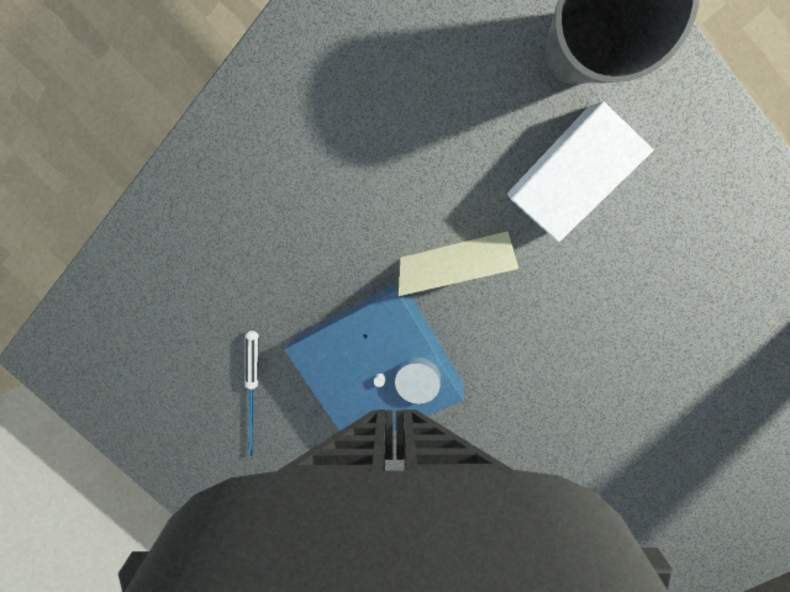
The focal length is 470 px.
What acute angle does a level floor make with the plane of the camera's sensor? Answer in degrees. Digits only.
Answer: 20
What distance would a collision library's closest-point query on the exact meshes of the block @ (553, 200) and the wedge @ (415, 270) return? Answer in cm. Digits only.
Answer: 2
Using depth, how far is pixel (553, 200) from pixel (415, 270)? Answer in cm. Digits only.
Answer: 12
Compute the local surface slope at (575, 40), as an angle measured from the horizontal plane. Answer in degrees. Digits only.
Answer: 0
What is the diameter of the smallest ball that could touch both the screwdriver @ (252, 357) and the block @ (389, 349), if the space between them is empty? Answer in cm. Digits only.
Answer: 3
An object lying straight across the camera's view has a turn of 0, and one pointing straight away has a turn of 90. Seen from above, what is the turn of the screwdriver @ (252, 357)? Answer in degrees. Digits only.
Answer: 84
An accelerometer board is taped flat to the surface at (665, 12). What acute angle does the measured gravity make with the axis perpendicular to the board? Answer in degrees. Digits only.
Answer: 84
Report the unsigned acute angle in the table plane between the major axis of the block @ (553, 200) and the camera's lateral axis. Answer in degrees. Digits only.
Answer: 50
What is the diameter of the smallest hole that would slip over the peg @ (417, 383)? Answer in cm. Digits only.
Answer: 4
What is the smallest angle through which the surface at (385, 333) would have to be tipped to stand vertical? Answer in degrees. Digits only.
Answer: 90
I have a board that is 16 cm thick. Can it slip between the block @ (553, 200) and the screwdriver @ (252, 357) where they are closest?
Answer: Yes.
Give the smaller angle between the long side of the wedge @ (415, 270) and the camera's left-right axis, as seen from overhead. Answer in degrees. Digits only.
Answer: 16
